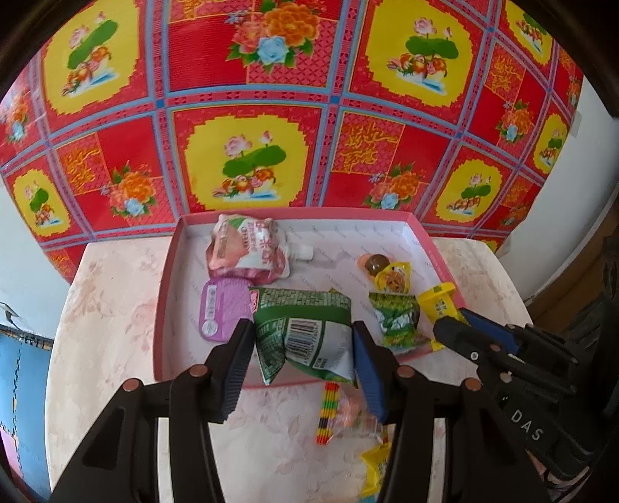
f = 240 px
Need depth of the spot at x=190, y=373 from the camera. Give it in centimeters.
7.2 cm.
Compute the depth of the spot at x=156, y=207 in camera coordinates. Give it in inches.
8.6 in.
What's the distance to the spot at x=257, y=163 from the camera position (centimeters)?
20.5 cm.
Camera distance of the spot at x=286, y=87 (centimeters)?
15.1 cm.
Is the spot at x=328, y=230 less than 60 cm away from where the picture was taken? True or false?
True.
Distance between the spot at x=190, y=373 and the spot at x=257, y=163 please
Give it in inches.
7.4 in.
